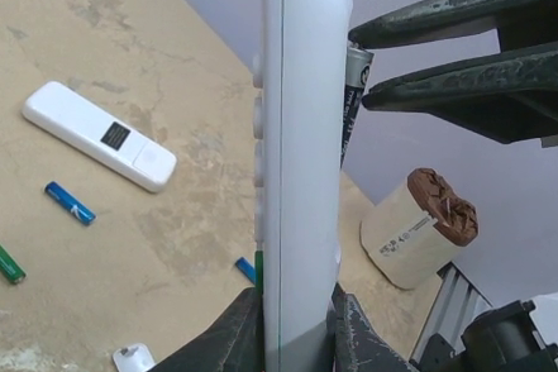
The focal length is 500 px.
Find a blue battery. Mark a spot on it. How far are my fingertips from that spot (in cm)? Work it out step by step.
Where the fingertips would meet: pixel (299, 304), depth ≈ 14.8 cm
Blue battery: pixel (58, 194), depth ≈ 38.6 cm
Ahead = object depth - fingertip depth = 38.6 - 14.8 = 23.8 cm
Right of the fingertips ≈ -20.3 cm
Down from the fingertips ≈ -4.7 cm
Straight-line distance = √(ahead² + right² + down²) = √(23.8² + (-20.3)² + (-4.7)²) = 31.6 cm
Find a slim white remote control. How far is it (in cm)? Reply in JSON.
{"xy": [56, 108], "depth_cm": 42.6}
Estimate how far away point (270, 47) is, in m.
0.099
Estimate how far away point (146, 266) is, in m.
0.408
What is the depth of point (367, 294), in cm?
60.0
